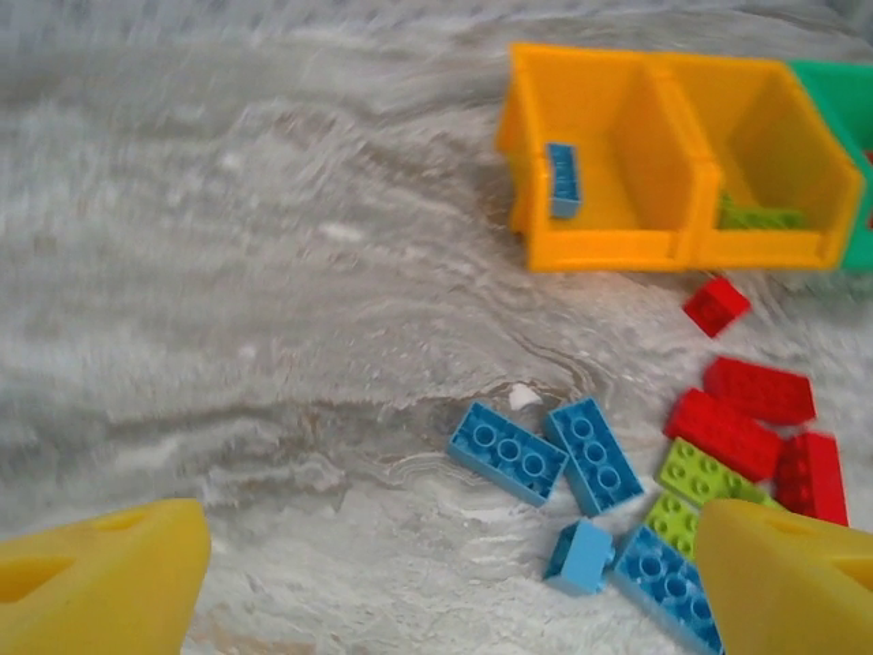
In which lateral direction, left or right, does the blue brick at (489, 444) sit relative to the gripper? Right
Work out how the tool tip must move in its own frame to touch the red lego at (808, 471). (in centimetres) Right 21.3 centimeters / down 14.0 centimeters / forward 18.1 centimeters
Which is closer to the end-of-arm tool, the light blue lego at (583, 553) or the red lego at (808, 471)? The light blue lego
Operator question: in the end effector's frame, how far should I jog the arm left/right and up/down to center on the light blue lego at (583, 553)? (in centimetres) Right 6.9 centimeters / down 15.1 centimeters
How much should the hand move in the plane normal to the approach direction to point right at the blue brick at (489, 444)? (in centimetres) Right 2.3 centimeters / down 12.0 centimeters
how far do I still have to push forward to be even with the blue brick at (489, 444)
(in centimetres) About 18.0 centimeters
